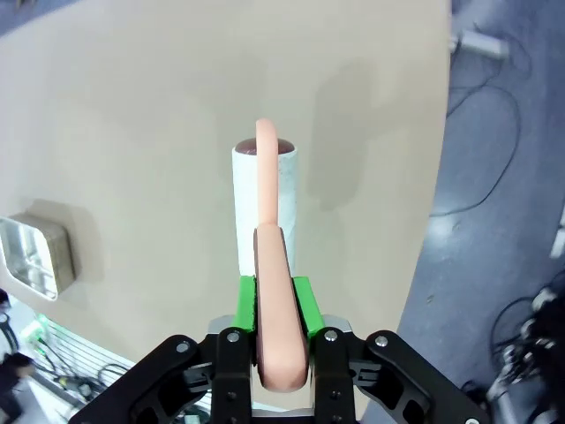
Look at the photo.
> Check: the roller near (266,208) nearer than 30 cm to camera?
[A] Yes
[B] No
A
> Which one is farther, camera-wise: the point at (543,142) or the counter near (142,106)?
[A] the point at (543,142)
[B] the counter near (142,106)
A
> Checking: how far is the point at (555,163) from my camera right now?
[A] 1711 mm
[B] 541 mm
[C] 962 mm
C
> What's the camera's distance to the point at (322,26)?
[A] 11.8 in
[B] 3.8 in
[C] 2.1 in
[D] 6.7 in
A
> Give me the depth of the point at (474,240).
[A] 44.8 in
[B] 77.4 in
A
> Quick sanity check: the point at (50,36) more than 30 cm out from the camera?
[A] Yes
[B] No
A
